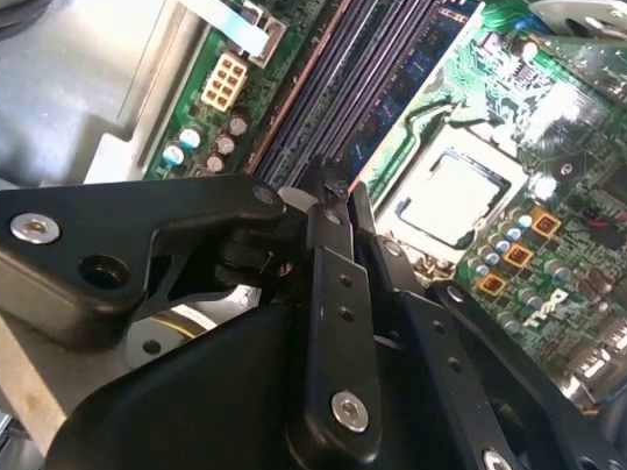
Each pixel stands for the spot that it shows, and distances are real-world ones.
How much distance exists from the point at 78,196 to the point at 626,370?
0.243m

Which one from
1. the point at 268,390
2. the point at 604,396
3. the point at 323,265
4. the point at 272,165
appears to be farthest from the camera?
the point at 604,396

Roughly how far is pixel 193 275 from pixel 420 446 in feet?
0.191

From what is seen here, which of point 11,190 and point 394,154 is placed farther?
point 394,154

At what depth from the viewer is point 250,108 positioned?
0.172m

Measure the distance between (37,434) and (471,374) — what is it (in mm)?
69

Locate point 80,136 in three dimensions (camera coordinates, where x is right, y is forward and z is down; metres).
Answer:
(-0.102, 0.199, -0.043)

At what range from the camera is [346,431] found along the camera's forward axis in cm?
6.2

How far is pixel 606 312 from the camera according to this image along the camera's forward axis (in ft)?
0.771

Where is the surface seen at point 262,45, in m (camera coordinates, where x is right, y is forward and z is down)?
(-0.017, 0.148, -0.062)

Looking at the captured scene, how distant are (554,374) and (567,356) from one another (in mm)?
12

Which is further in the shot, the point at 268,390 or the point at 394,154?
the point at 394,154

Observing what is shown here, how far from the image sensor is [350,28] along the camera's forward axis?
0.158m

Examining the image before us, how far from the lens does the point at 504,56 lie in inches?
6.83

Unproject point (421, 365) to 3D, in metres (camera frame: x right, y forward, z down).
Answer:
(0.019, 0.082, 0.023)

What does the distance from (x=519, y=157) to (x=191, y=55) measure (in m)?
0.142

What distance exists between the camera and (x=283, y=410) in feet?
0.225

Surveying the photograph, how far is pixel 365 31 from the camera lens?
160 mm

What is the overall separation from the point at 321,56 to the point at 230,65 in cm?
3.3

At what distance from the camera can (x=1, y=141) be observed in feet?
0.654

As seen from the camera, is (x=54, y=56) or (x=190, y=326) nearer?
(x=54, y=56)

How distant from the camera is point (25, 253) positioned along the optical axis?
0.065 m

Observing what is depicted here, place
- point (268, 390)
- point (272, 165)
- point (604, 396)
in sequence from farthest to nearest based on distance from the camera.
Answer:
point (604, 396)
point (272, 165)
point (268, 390)
